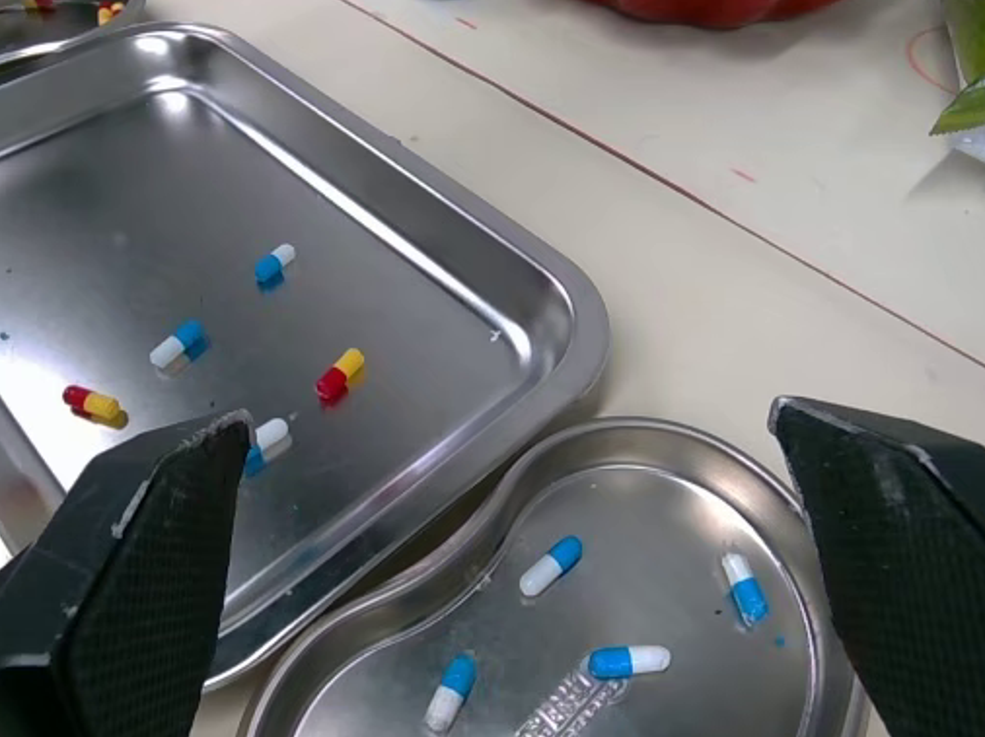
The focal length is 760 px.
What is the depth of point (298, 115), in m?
0.35
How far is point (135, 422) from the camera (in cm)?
26.0
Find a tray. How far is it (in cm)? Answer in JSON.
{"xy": [20, 234], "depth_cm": 32.0}
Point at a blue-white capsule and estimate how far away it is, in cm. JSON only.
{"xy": [452, 691], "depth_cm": 19.9}
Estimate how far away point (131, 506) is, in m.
0.07
